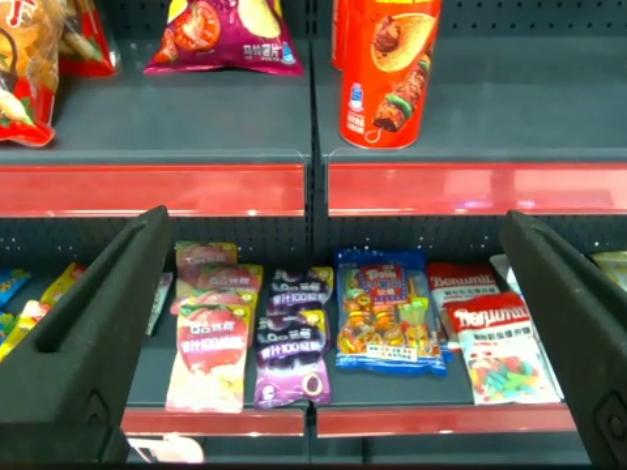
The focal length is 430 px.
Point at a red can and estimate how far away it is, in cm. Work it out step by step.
Location: (387, 67)
Edge pixels: (342, 68), (428, 76)
Size in pixels = sqrt((428 - 342)^2 + (76 - 68)^2) = 86 px
Actual size ≈ 6.3 cm
Depth = focal length * actual size / size in pixels = 430 * 6.3 / 86 = 31.5 cm
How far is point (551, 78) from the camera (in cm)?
44.9
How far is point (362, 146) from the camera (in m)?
0.334
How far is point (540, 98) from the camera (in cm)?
40.9
